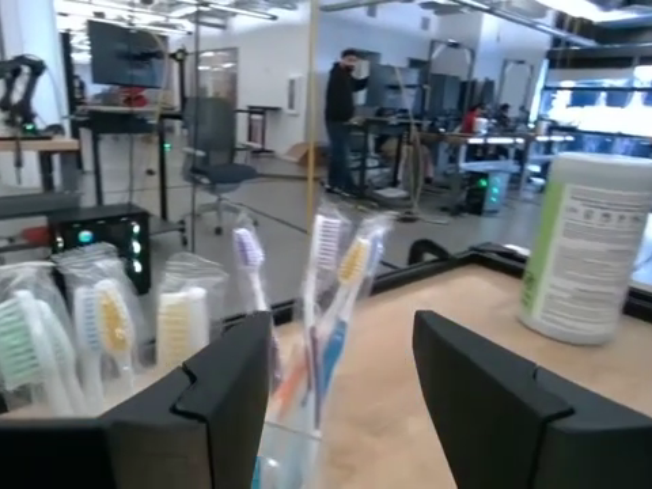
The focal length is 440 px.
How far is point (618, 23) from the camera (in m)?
4.973
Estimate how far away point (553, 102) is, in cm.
506.4
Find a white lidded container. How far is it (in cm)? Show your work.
Pixel: (594, 245)
Edge pixels: (565, 341), (612, 155)
Span in pixels = sqrt((612 - 565)**2 + (341 - 155)**2) = 192 px
Real span ~ 21.3 cm
Depth = focal length * real span / span in pixels = 440 * 21.3 / 192 = 48.8 cm
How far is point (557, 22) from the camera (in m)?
5.105
